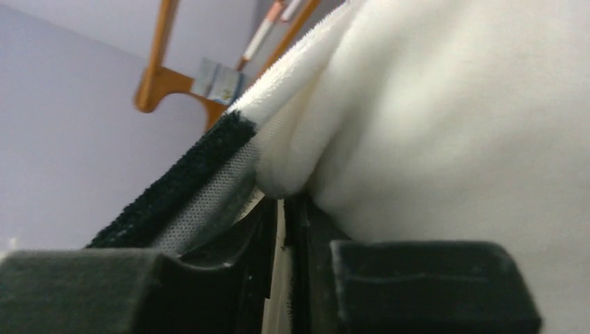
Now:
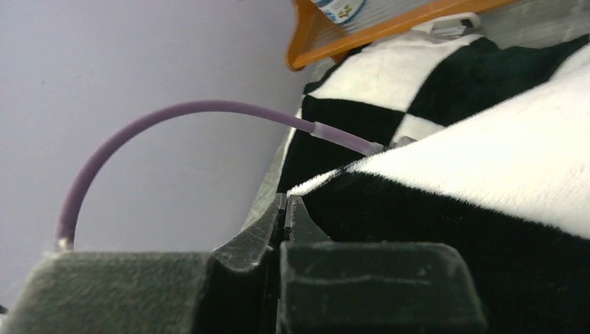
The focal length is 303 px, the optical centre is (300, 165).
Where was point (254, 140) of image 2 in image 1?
hidden
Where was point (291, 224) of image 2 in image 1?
on the gripper
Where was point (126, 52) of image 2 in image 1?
[81, 181]
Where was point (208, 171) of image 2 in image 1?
hidden
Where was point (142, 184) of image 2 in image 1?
hidden
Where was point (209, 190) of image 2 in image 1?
hidden
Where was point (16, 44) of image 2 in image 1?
out of view
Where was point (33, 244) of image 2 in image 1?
out of view
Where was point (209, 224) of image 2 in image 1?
hidden
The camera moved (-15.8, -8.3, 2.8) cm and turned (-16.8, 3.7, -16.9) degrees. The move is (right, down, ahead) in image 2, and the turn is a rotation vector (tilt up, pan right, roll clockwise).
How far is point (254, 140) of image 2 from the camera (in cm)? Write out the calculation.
Match in image 1: hidden, so can't triangulate
Depth ~ 72.1 cm
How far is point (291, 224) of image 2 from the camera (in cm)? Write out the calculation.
Match in image 1: it moves with the camera, so can't triangulate
Depth ~ 10.3 cm
